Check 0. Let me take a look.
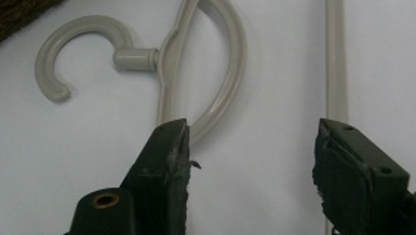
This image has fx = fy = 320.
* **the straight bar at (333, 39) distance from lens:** 19.8 centimetres
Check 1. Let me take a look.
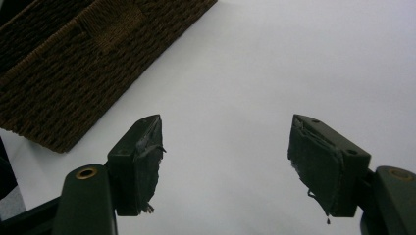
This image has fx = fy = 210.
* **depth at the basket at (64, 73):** 26.8 centimetres
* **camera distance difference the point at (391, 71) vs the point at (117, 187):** 13.6 centimetres
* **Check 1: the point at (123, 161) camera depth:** 7.1 centimetres
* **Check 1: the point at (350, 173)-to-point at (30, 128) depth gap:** 19.9 centimetres
